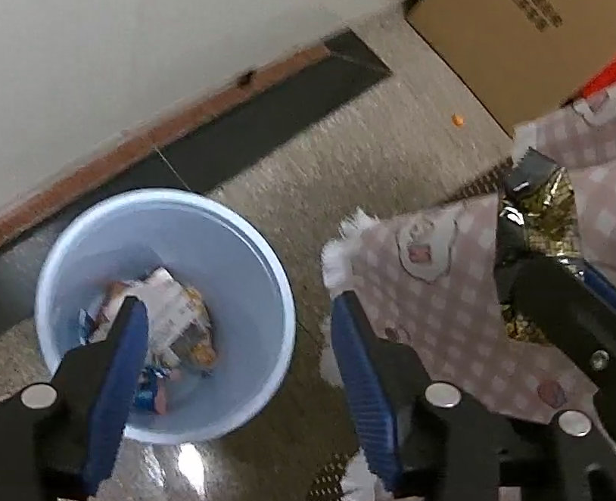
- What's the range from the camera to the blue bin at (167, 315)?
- About 22.8in.
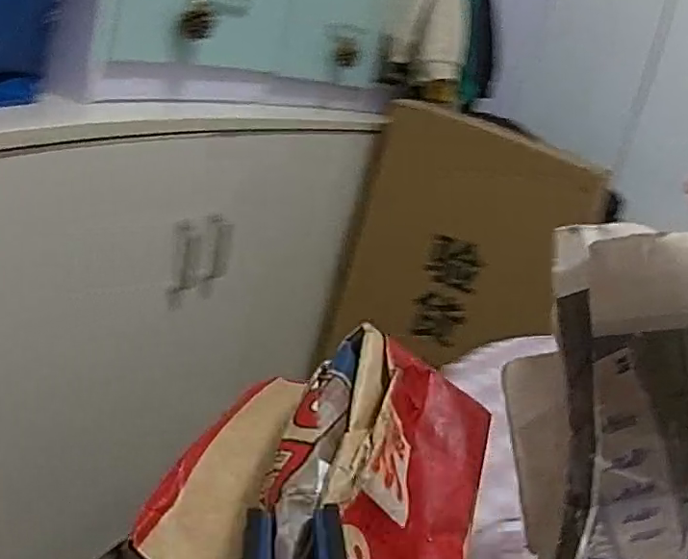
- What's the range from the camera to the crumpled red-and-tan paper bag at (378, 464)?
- About 5.6in.
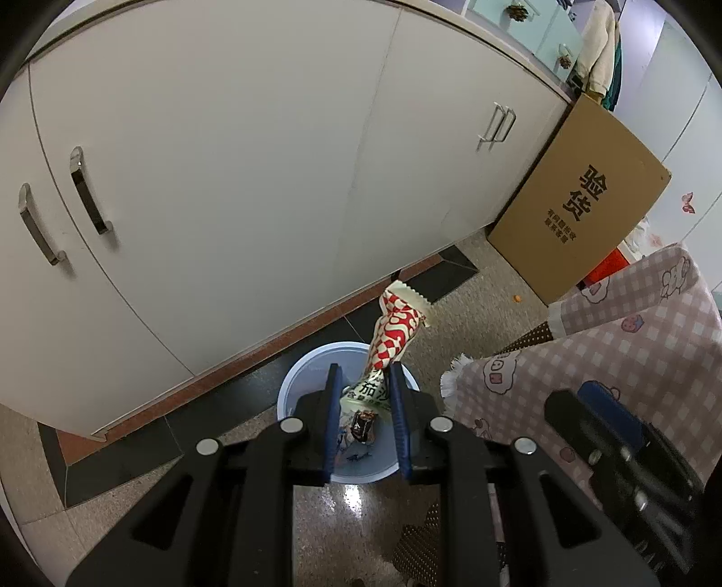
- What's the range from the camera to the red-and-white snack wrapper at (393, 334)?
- About 5.1in.
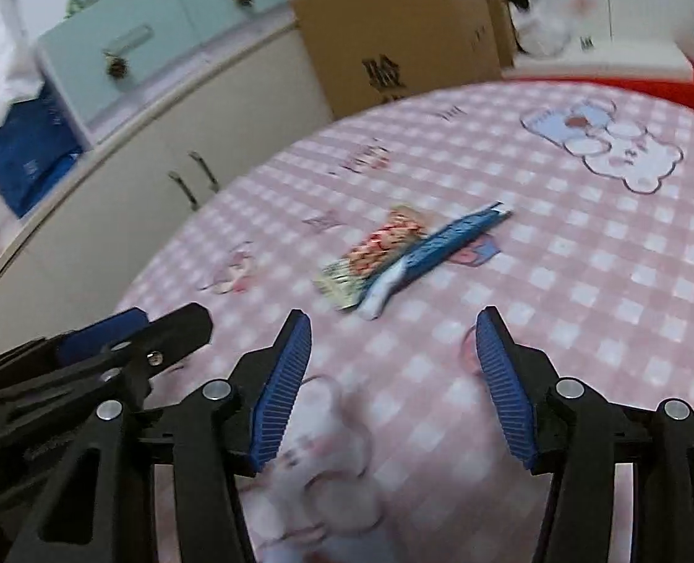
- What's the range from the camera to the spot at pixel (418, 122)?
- About 12.7in.
